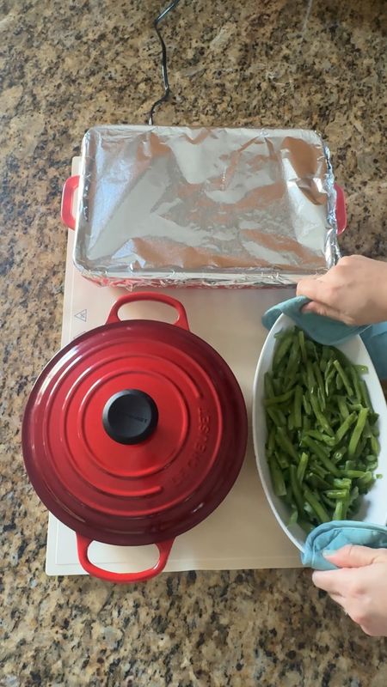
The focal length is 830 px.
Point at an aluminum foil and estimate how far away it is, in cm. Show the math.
Location: (203, 208)
Opposite edges: (79, 208), (334, 205)
Span in the image = √((334 − 79)² + (208 − 205)²) = 255 px
Real span ≈ 34.8 cm
Distance = focal length × real span ÷ span in the image = 830 × 34.8 ÷ 255 = 113.3 cm
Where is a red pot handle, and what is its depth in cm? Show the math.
Location: (121, 575)
Opposite edges: (79, 562), (165, 565)
Span in the image = √((165 − 79)² + (565 − 562)²) = 86 px
Real span ≈ 10.1 cm
Distance = focal length × real span ÷ span in the image = 830 × 10.1 ÷ 86 = 97.5 cm
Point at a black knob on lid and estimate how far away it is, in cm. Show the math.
Location: (130, 416)
Opposite edges: (108, 434), (152, 398)
Span in the image = √((152 − 108)² + (434 − 398)²) = 57 px
Real span ≈ 6.2 cm
Distance = focal length × real span ÷ span in the image = 830 × 6.2 ÷ 57 = 90.3 cm
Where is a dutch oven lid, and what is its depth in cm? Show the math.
Location: (134, 430)
Opposite edges: (89, 537), (184, 312)
Span in the image = √((184 − 89)² + (537 − 312)²) = 244 px
Real span ≈ 28.8 cm
Distance = focal length × real span ÷ span in the image = 830 × 28.8 ÷ 244 = 98.0 cm
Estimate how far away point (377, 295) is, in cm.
98.0
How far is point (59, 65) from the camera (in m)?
1.302
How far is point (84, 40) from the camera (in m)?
1.315
